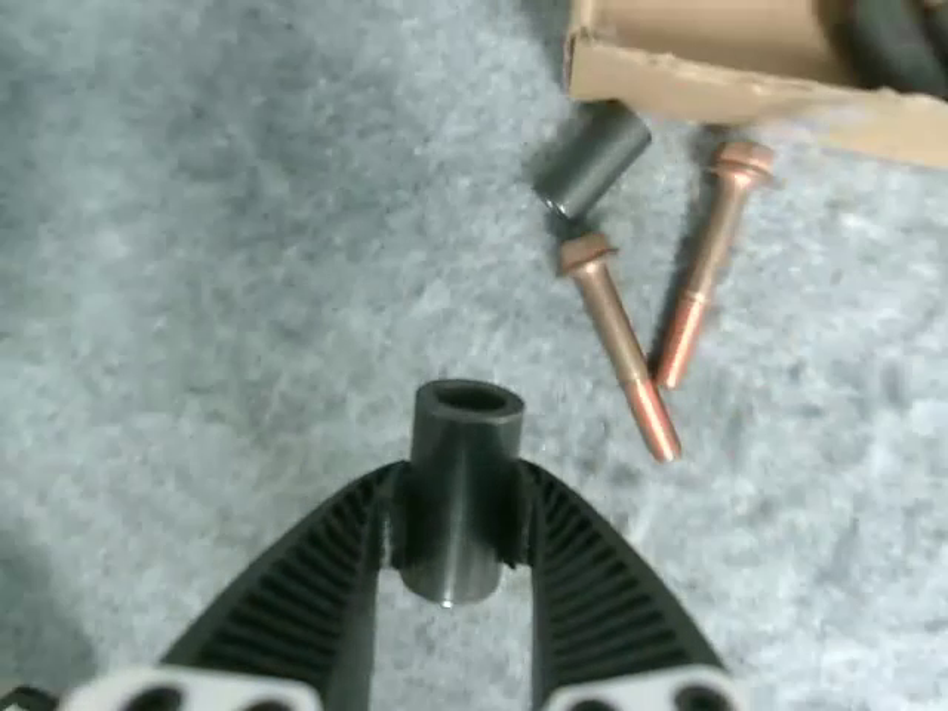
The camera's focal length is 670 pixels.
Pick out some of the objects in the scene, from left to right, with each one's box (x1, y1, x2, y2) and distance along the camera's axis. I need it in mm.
black rubber part: [164, 464, 403, 711]; 86 mm
black rubber part: [524, 464, 723, 708]; 90 mm
copper bolt: [560, 233, 681, 462]; 197 mm
cardboard box: [564, 0, 948, 167]; 198 mm
copper bolt: [658, 141, 775, 388]; 190 mm
black rubber part: [841, 0, 948, 98]; 179 mm

